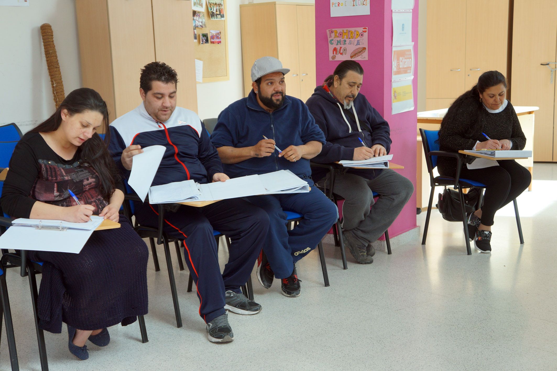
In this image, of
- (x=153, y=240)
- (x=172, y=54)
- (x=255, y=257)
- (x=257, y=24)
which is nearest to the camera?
(x=255, y=257)

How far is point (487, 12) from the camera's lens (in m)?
6.39

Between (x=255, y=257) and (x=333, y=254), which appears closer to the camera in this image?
(x=255, y=257)

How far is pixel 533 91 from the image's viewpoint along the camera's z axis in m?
6.33

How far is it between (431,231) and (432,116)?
3.78 ft

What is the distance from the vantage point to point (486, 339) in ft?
7.37

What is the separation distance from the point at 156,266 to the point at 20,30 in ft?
7.72

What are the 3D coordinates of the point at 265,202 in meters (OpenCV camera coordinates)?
(-0.07, 0.09, 2.72)

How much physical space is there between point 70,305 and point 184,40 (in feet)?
11.0

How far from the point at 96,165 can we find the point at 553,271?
2.57m

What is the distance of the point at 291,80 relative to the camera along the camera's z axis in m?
6.73

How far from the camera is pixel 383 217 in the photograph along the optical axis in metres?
3.24

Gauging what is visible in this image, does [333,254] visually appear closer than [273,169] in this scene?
No

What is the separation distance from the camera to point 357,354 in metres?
2.16

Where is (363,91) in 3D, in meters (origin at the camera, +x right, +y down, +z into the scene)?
(0.57, -0.63, 3.46)

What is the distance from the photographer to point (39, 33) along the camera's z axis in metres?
4.28

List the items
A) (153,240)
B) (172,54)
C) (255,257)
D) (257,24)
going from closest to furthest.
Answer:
(255,257) → (153,240) → (172,54) → (257,24)

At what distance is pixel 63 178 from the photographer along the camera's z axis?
210cm

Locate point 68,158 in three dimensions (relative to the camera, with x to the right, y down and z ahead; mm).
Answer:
(-865, -112, 2145)

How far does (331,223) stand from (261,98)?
0.79 m

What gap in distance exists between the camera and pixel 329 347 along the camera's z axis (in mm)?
2221

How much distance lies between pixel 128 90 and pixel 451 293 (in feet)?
9.98

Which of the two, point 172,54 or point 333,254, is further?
point 172,54
